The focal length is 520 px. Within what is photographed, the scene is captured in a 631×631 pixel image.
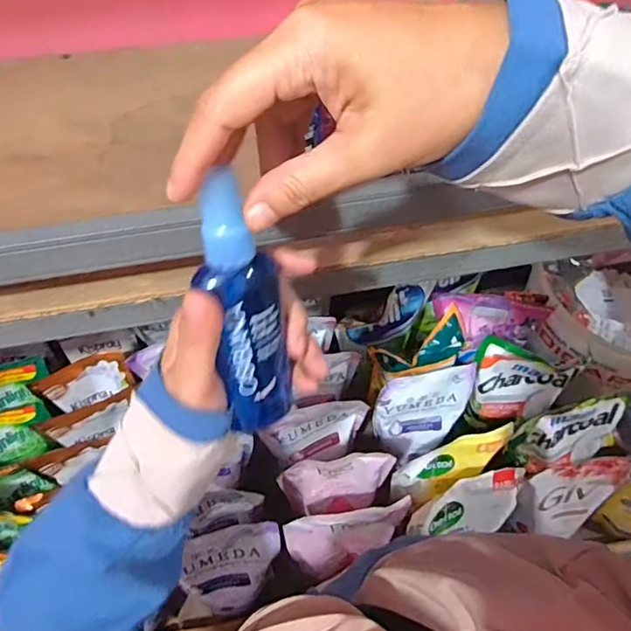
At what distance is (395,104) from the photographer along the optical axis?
177mm

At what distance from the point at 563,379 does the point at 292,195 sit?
562 mm

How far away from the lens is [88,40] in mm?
510

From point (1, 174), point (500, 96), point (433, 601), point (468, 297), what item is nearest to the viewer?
point (500, 96)

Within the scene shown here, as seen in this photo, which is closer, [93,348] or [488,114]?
[488,114]

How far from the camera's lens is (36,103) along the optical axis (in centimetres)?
47.8

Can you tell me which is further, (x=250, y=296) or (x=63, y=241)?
(x=63, y=241)

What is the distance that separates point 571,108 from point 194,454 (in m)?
0.223

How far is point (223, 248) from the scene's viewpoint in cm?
23.6

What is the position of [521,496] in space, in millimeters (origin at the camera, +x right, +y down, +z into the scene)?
(231, 203, 584)

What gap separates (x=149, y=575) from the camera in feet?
0.982

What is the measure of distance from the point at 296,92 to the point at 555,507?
58.5cm

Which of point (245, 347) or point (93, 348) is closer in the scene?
point (245, 347)

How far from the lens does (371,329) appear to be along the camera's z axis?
2.362 feet

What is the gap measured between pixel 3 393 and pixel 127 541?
0.484m

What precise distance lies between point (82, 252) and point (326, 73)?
0.206 meters

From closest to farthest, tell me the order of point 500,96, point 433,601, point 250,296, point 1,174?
point 500,96 → point 250,296 → point 433,601 → point 1,174

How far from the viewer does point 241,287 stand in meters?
0.253

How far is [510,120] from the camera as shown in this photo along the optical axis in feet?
0.598

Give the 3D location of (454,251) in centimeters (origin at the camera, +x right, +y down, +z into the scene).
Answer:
(10.8, -5.0, 40.6)

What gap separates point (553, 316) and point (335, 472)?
1.110 ft

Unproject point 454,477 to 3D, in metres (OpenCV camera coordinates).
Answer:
(0.161, 0.188, 0.604)

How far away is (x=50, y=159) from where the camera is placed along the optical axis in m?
0.446
